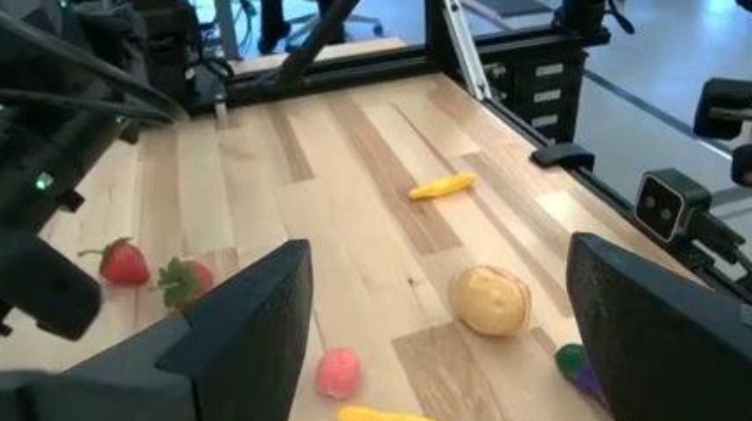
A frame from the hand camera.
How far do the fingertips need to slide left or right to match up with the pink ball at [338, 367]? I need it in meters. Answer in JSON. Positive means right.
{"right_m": -0.039}
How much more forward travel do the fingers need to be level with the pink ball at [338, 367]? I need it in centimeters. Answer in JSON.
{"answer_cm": 17.9}
